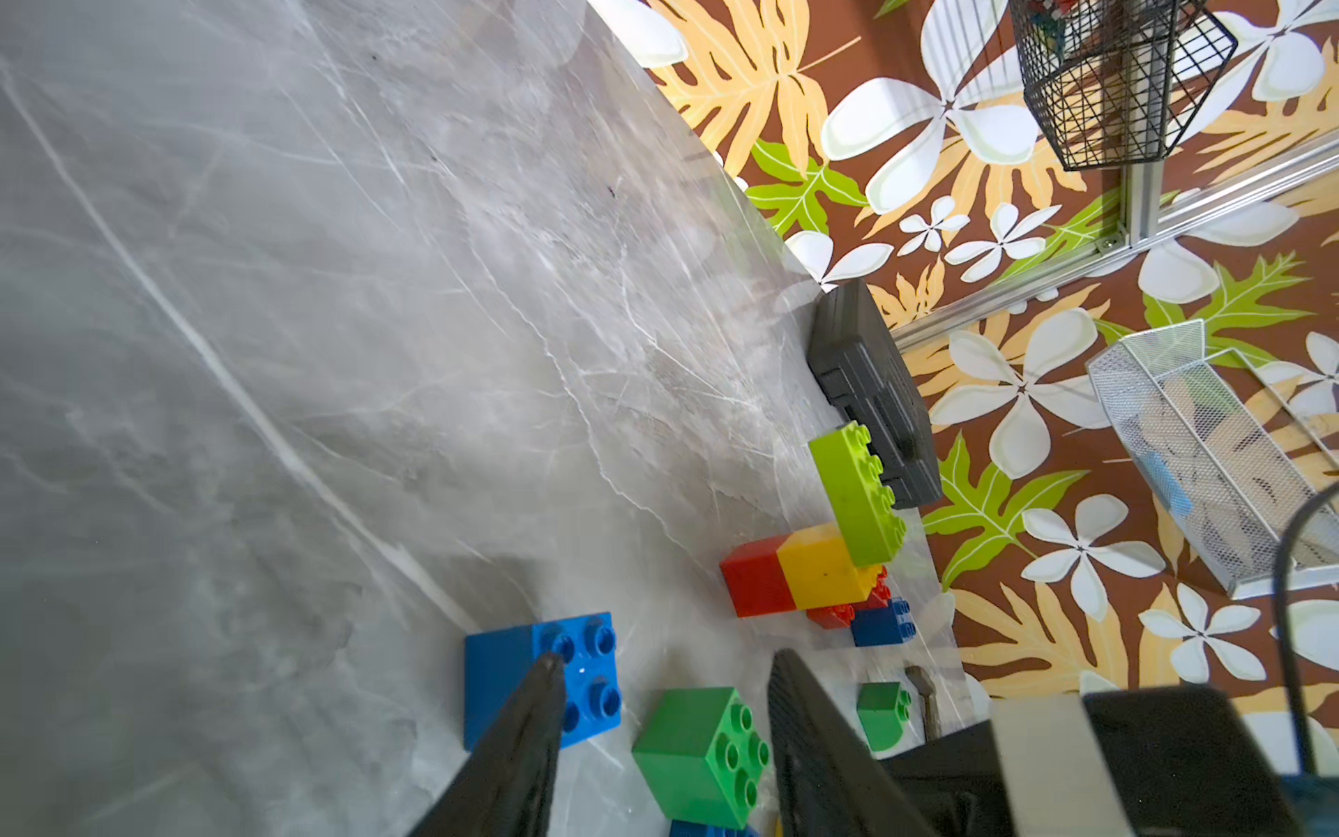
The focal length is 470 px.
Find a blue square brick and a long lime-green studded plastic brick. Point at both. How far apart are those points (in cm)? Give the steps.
Blue square brick: at (881, 626), depth ~ 38.1 cm
Long lime-green studded plastic brick: at (872, 527), depth ~ 22.9 cm
Difference across the image ~ 13.2 cm
Depth difference = 38.1 - 22.9 = 15.2 cm
Distance = sqrt(difference across the image**2 + depth difference**2) = sqrt(13.2**2 + 15.2**2) = 20.1 cm
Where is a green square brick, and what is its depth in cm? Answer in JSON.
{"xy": [699, 751], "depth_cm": 17.3}
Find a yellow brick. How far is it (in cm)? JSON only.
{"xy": [825, 579], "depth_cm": 24.6}
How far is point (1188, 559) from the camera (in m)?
0.56
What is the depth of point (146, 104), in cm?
13.6
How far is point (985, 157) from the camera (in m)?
0.59
